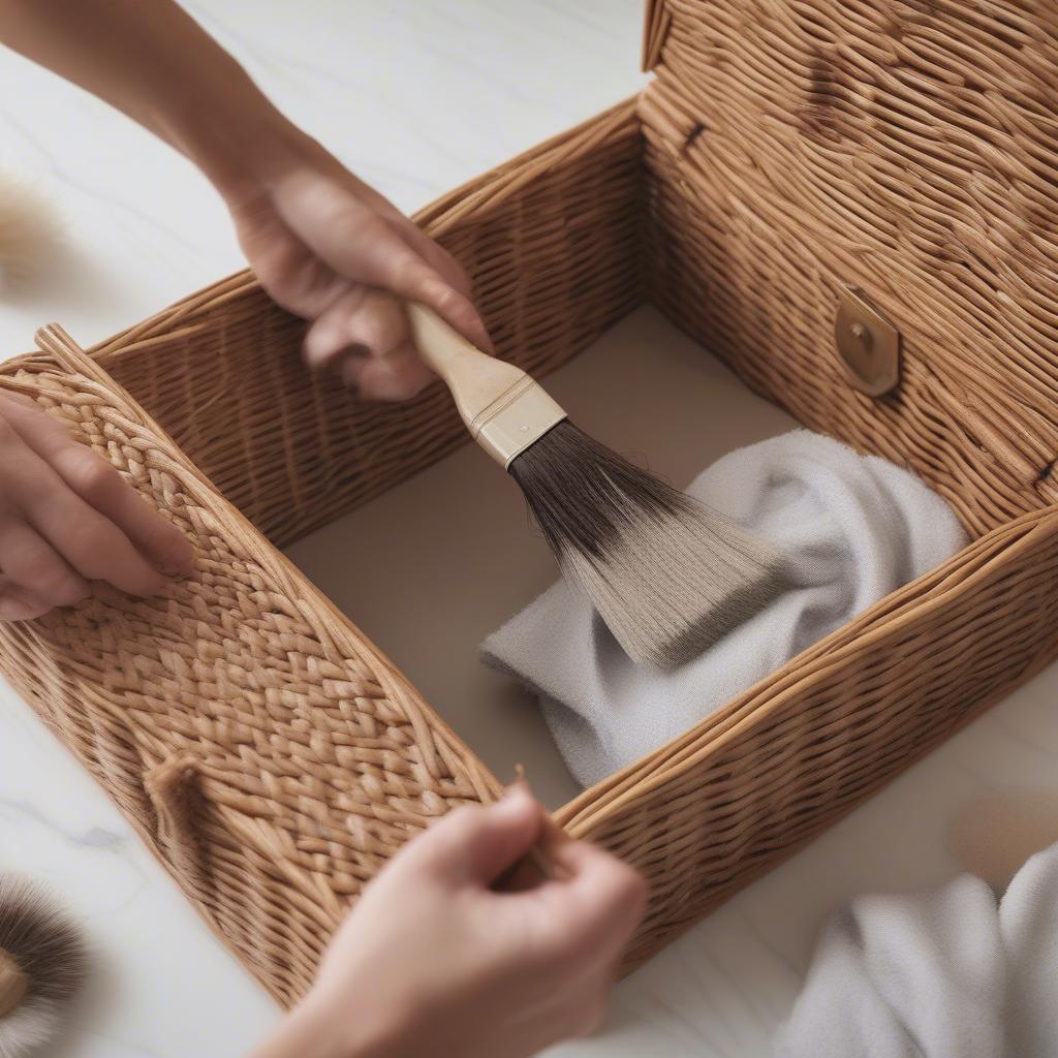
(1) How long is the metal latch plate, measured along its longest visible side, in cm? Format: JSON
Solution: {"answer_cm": 5.3}
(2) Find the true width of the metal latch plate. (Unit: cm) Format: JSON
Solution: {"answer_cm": 3.1}
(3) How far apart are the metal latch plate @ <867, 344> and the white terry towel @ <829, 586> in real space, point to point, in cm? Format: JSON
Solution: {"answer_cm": 12.8}
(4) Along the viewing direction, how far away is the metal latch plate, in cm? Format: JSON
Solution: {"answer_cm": 102.1}
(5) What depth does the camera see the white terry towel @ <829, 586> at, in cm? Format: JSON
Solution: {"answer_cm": 96.8}
